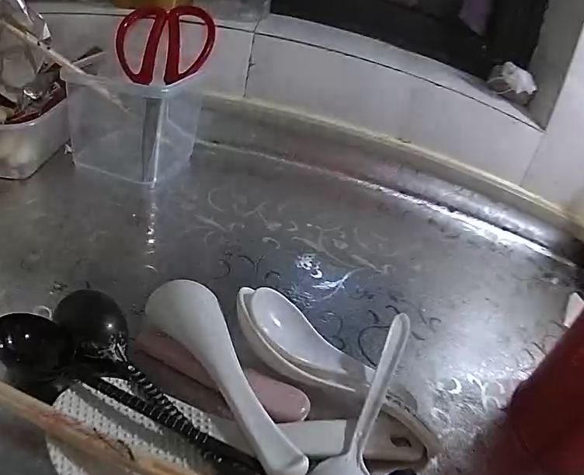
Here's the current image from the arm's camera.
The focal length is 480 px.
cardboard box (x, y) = not in frame
lens-to-surface at x=375, y=174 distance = 48.1 cm
patterned steel counter position in the image = x=252, y=238
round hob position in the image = not found
white plastic spoon (x, y) = x=360, y=424
